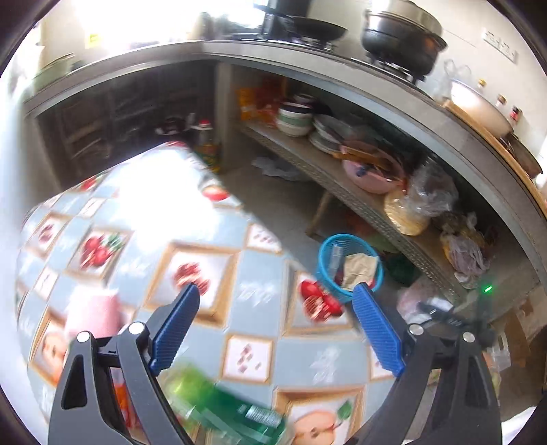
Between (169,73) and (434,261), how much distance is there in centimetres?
155.5

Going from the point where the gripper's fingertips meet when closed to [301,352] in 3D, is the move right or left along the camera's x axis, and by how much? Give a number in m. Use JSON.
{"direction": "right", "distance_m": 0.036}

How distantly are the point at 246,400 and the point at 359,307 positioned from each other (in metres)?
0.20

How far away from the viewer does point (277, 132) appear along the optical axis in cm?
85.6

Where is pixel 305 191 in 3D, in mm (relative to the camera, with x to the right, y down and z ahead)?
(179, -219, 1162)

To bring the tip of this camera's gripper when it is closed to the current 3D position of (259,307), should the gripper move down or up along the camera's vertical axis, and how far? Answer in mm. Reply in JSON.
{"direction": "down", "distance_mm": 71}

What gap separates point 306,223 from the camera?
3.334 feet

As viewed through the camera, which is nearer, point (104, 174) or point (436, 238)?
point (104, 174)

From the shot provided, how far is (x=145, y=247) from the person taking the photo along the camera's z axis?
0.30m

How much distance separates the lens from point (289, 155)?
0.79 metres

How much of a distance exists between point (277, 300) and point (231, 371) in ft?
0.39

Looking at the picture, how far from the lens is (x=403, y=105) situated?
33.1 centimetres

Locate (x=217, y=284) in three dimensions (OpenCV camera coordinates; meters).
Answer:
(-0.081, 0.077, 0.289)

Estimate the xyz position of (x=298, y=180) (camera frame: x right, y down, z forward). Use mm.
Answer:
(141, -287, 1182)

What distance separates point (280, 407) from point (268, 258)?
222 millimetres

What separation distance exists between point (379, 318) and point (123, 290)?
1.071ft

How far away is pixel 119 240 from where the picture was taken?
0.30 metres

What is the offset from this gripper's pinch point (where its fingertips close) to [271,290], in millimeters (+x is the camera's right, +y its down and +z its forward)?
(-3, 52, 164)

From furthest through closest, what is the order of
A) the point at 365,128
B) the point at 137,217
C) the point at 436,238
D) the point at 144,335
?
1. the point at 365,128
2. the point at 436,238
3. the point at 137,217
4. the point at 144,335

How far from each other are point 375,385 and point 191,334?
264 millimetres

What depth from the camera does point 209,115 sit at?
1.03 metres

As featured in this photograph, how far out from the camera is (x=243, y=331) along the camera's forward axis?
0.827ft

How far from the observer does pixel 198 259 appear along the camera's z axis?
308 mm

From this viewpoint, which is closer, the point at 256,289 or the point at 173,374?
the point at 173,374

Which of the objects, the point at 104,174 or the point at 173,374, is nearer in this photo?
the point at 173,374

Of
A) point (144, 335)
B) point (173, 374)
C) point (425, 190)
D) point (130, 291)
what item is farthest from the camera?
point (425, 190)

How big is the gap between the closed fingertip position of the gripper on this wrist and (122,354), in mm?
97
